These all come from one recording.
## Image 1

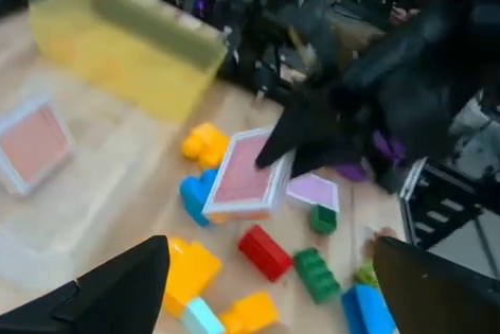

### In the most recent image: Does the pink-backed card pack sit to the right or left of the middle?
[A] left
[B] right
[A] left

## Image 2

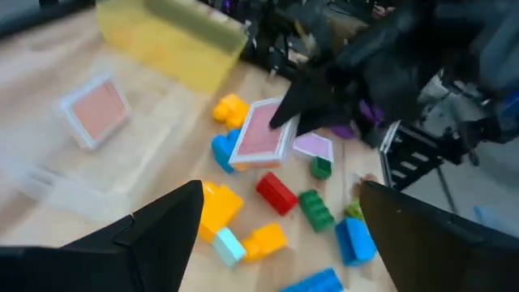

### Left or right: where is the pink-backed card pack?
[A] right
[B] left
[B] left

